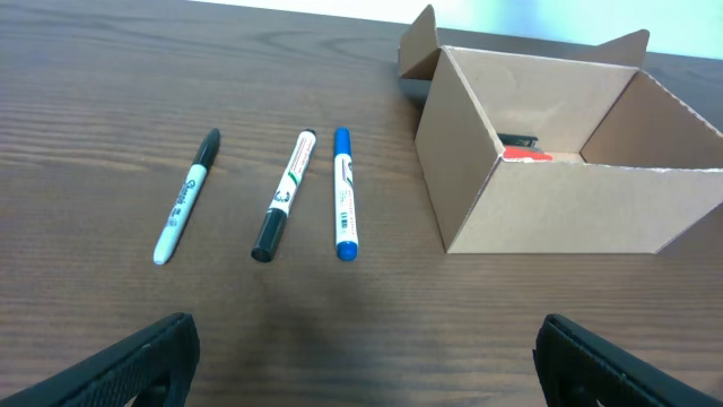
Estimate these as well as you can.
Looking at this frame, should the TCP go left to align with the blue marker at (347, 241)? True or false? True.
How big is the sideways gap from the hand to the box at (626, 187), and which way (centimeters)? Right by 16.9 cm.
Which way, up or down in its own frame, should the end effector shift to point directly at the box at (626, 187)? Down.
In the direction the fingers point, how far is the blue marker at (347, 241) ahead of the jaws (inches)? 5.8 in.
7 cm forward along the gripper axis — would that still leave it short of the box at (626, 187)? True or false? True.
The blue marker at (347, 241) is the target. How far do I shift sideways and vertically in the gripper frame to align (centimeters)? Left by 1.1 cm; down by 6.4 cm.
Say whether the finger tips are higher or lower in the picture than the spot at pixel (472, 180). Lower.
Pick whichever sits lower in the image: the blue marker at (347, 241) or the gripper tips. The gripper tips.
